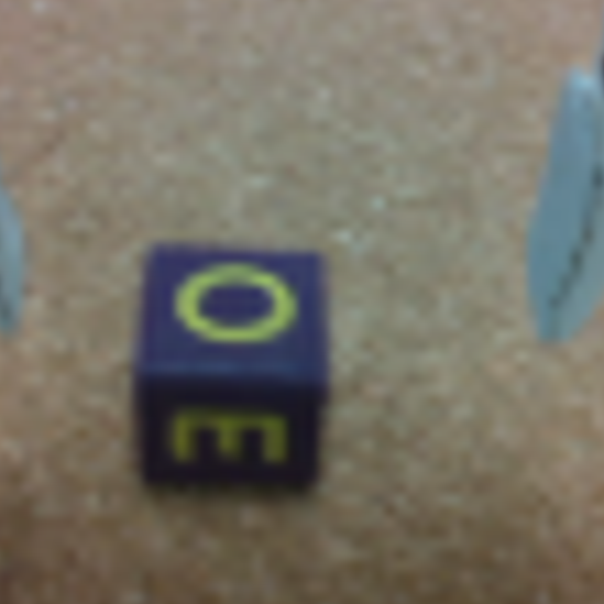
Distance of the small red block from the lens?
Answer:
no small red block visible
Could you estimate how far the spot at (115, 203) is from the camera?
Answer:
29.0 centimeters
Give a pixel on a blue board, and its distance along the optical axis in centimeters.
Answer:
blue board not visible
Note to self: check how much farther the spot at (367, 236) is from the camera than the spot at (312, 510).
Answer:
5.6 centimeters
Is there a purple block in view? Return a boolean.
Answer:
true
